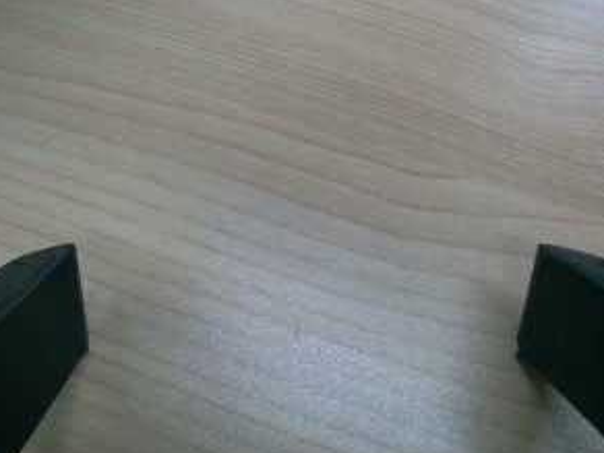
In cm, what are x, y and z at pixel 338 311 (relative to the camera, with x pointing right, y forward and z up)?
(0.9, 11.5, -2.1)

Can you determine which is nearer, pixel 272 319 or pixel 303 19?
pixel 272 319

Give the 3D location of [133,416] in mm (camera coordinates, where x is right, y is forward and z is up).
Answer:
(-39, 101, -44)

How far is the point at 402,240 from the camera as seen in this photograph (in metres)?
0.123

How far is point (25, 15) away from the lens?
152 millimetres

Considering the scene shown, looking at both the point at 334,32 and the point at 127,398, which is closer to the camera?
the point at 127,398

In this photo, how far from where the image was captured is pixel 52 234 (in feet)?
0.387

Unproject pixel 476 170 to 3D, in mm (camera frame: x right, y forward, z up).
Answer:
(50, 134, 16)

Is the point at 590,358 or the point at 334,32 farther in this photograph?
the point at 334,32

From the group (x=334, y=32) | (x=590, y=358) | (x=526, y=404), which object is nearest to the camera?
(x=590, y=358)

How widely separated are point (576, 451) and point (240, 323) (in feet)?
0.266

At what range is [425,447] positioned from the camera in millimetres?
103

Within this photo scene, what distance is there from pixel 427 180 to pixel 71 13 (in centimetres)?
13.5

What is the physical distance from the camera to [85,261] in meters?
0.116

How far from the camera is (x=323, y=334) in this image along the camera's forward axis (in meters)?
0.112

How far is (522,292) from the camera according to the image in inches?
4.76

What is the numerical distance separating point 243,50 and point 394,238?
0.080 meters

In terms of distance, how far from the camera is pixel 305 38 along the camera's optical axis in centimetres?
15.2

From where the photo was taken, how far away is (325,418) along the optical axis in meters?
0.104

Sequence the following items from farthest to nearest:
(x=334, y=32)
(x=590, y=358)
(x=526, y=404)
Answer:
(x=334, y=32) > (x=526, y=404) > (x=590, y=358)

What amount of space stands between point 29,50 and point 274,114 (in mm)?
88

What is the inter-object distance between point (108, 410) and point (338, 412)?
0.176ft
